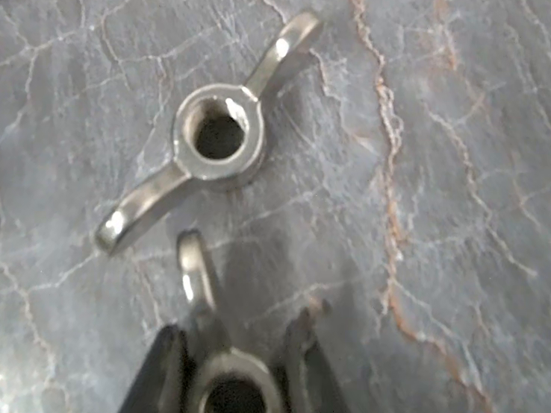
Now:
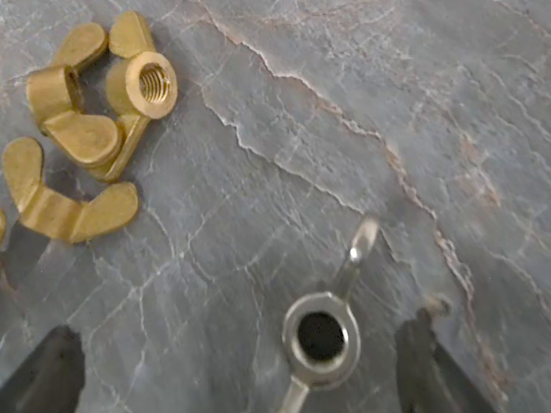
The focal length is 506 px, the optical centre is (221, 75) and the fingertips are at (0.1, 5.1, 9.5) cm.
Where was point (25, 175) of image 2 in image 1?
out of view
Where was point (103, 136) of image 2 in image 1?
out of view
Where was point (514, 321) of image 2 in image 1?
[434, 186]
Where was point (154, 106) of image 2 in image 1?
out of view
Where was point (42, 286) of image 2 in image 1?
out of view
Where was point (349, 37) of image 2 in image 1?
out of view
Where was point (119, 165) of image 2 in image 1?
out of view
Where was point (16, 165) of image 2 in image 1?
out of view
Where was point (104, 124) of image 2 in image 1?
out of view
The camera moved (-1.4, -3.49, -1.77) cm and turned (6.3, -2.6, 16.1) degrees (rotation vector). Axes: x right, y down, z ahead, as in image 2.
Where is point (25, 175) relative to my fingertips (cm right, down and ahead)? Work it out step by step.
Same point in image 1: out of view, so can't triangulate
Depth ≈ 14.1 cm
Right of the camera ≈ -5.5 cm
Down from the camera ≈ 2.6 cm
From the fingertips = (right, down, depth) - fingertips = (-5.5, 2.6, 14.1) - (0.1, 5.1, 9.5) = (-5.6, -2.5, 4.6) cm
If I closed now, would that point be between the fingertips? no
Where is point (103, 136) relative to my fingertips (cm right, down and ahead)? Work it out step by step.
Same point in image 1: out of view, so can't triangulate
Depth ≈ 13.7 cm
Right of the camera = (x - centre x) · depth / focal length = (103 - 221) · 13.7 / 506 = -3.2 cm
Down from the camera = (y - centre y) · depth / focal length = (136 - 75) · 13.7 / 506 = 1.7 cm
From the fingertips = (right, down, depth) - fingertips = (-3.2, 1.7, 13.7) - (0.1, 5.1, 9.5) = (-3.3, -3.4, 4.2) cm
If I closed now, would that point be between the fingertips? no
